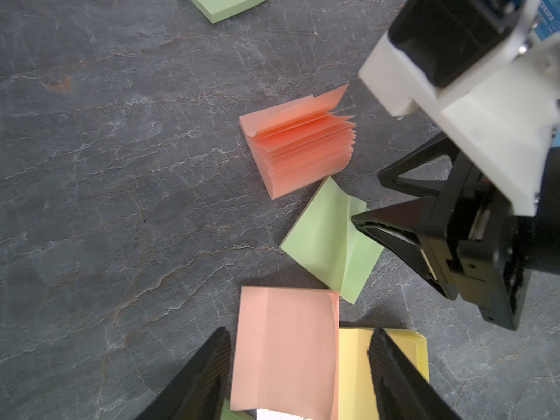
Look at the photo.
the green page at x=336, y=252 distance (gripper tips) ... 12 cm
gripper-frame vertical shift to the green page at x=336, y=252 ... down 4 cm
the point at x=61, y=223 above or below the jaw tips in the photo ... above
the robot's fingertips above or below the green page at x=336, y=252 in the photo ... below
